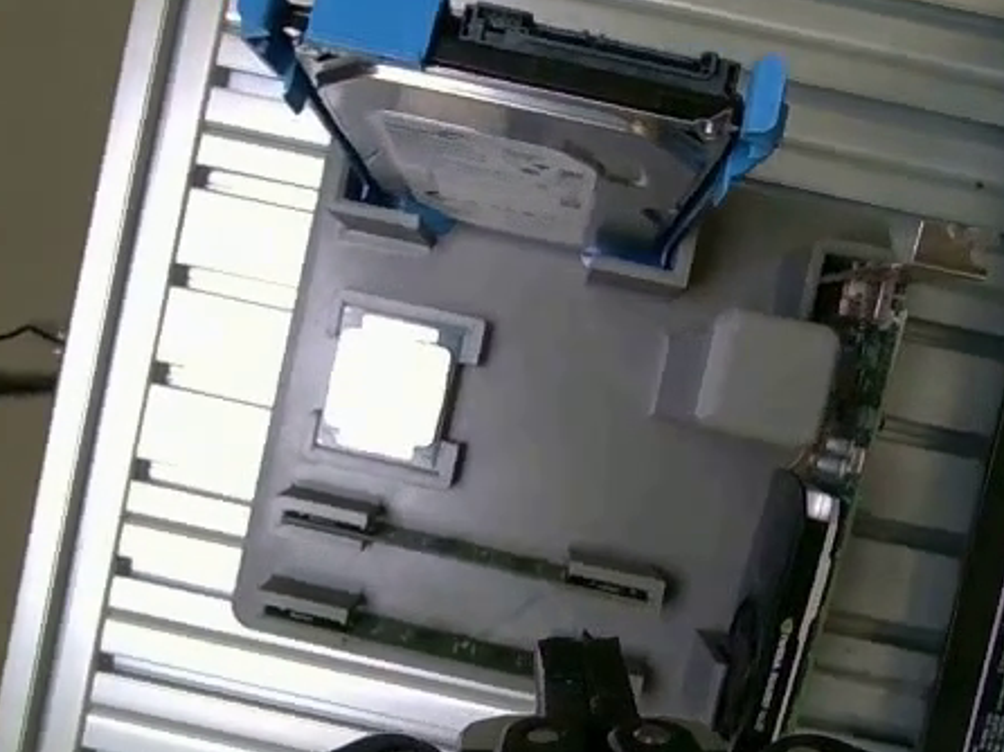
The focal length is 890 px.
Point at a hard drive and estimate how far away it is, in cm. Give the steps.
Position in the image: (494, 120)
Endpoints: (271, 66), (735, 177)
Size in the image = √((735 - 271)² + (177 - 66)²) = 477 px
Real size ≈ 11.1 cm
Depth = focal length × real size / size in the image = 890 × 11.1 / 477 = 20.7 cm
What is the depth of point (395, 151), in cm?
24.8
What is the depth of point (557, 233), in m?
0.309
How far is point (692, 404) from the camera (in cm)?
20.9
